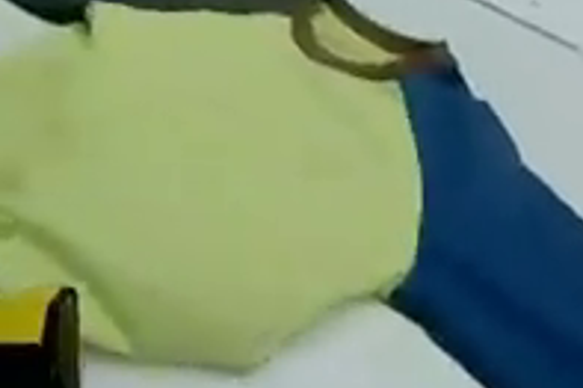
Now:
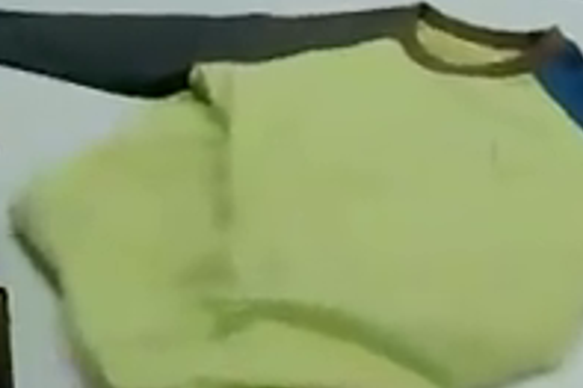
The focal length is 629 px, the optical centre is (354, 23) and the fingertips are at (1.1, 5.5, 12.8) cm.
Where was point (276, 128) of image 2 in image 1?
[130, 74]
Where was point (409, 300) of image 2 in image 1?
[156, 262]
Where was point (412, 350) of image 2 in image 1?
[120, 303]
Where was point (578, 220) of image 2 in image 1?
[359, 240]
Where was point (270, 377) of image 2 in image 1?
out of view
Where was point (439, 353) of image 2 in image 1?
[141, 315]
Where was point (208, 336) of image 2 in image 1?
out of view
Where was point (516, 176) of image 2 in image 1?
[325, 179]
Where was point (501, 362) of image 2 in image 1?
[195, 346]
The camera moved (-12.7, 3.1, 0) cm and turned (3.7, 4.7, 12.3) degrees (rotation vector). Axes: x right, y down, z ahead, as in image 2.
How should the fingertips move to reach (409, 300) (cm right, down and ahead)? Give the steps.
In image 1: (156, 262)
Lens distortion: too large to triangulate
Estimated depth ≈ 26.4 cm
Right of the camera ≈ 2.5 cm
Down from the camera ≈ 12.6 cm
Offset = (right, down, depth) - fingertips = (2.5, 12.6, 26.4) - (1.1, 5.5, 12.8) = (1.4, 7.1, 13.6) cm
Would closing now pinch that exact spot? no
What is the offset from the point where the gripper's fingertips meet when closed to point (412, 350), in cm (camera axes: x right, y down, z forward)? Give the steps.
In image 1: (120, 303)
Lens distortion: too large to triangulate
Estimated depth ≈ 24.5 cm
Right of the camera ≈ 2.5 cm
Down from the camera ≈ 14.2 cm
Offset = (right, down, depth) - fingertips = (2.5, 14.2, 24.5) - (1.1, 5.5, 12.8) = (1.4, 8.7, 11.7) cm
Would closing now pinch that exact spot? no
